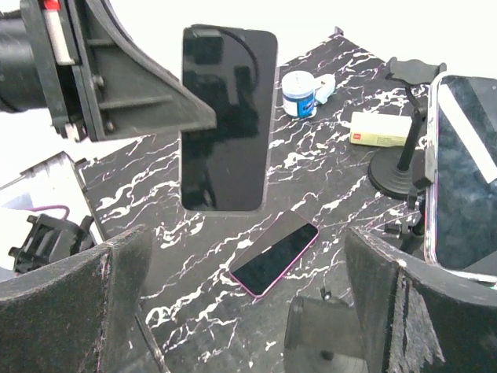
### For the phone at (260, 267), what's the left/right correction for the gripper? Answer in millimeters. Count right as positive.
4

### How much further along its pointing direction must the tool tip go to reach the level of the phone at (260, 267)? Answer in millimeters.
165

